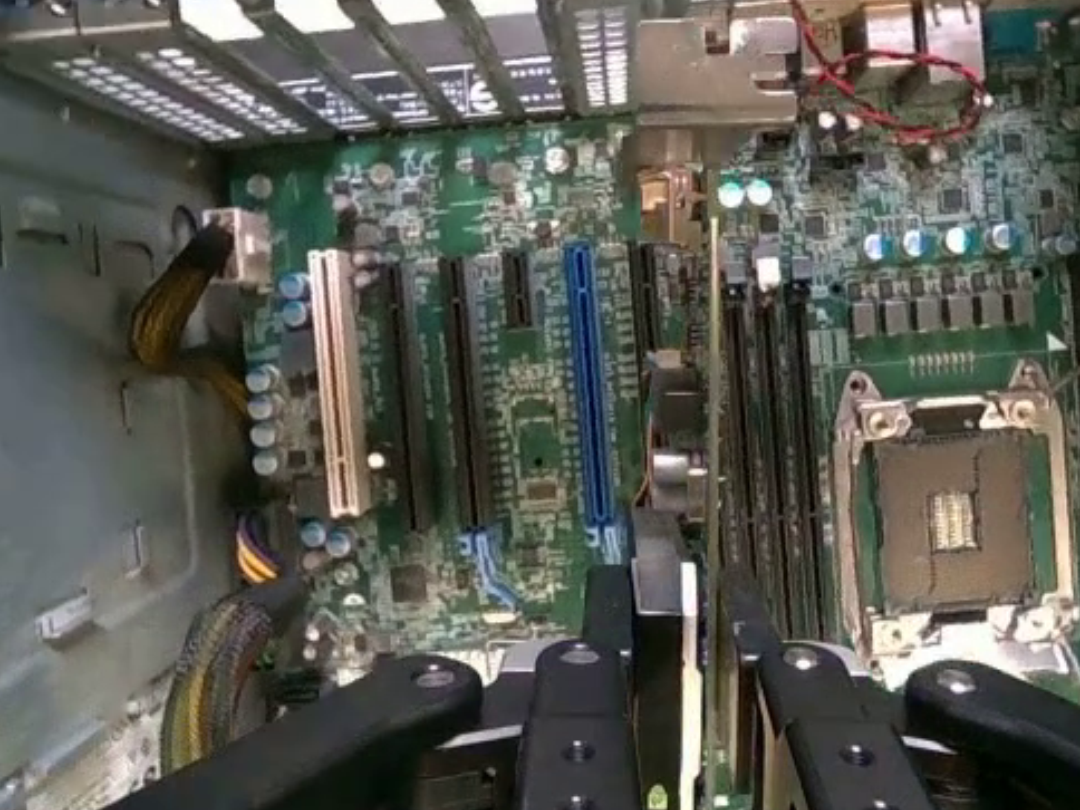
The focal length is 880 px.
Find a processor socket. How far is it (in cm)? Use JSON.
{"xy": [956, 516], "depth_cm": 28.8}
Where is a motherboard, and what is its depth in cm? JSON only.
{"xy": [541, 440], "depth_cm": 29.4}
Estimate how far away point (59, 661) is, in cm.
20.6
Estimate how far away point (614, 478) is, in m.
0.29
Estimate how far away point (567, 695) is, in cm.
10.0
